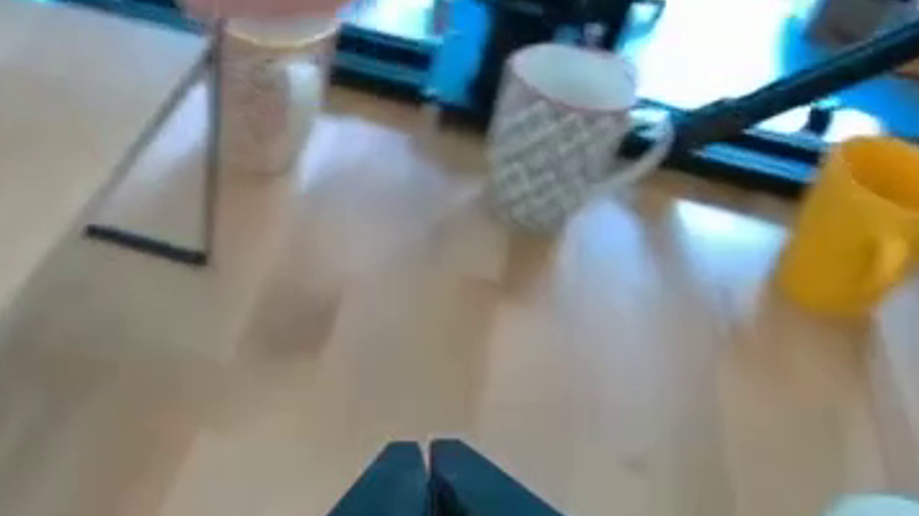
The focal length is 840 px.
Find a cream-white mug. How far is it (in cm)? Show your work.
Position in the image: (561, 119)
Opposite edges: (491, 167), (636, 78)
Apparent span = sqrt((636 - 491)^2 + (167 - 78)^2) = 170 px
Actual span: about 10.7 cm
Depth = focal length * actual span / apparent span = 840 * 10.7 / 170 = 52.9 cm
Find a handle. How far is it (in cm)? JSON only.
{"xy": [649, 161], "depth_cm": 55.4}
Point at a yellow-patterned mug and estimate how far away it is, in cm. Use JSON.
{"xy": [842, 243], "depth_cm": 52.9}
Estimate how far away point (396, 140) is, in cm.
64.7
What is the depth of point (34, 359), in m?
0.451
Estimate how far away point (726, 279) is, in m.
0.583
